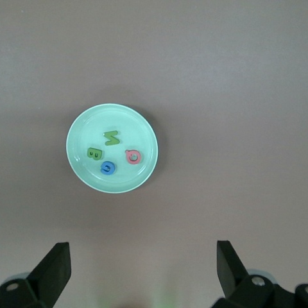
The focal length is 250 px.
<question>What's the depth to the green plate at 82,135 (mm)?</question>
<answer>The camera is 550 millimetres from the green plate at 82,135.</answer>
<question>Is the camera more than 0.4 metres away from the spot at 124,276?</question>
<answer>Yep</answer>
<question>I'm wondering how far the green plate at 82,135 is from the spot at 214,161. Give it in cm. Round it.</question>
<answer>Straight line: 30 centimetres.</answer>
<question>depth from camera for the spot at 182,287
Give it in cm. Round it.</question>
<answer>64 centimetres.</answer>
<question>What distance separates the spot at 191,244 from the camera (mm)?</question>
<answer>Somewhere near 610 millimetres.</answer>
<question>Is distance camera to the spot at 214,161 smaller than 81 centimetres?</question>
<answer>Yep</answer>
